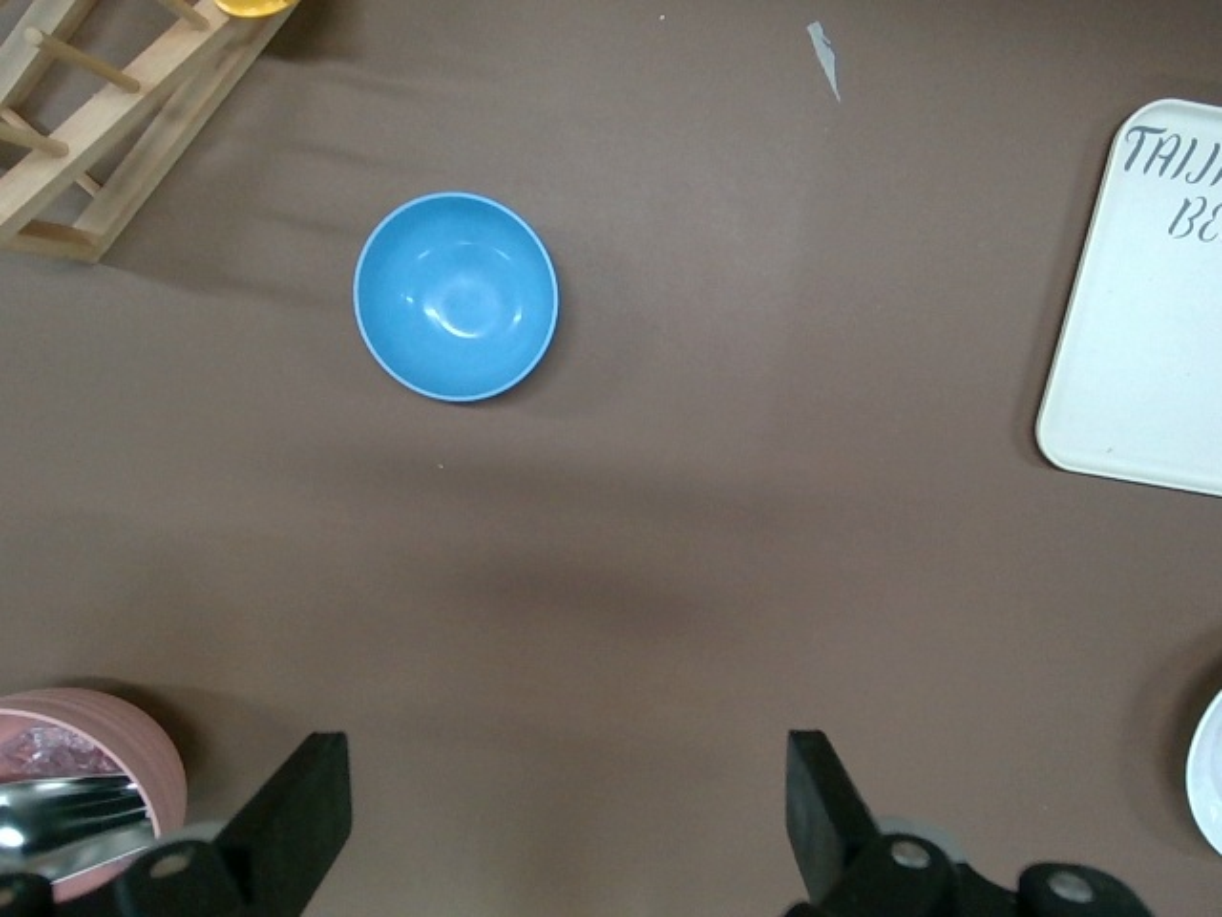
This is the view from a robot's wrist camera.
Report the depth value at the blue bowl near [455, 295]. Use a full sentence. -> The blue bowl near [455, 295] sits 52.5 cm from the camera.
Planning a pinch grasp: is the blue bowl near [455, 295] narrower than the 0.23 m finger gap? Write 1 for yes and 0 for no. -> 1
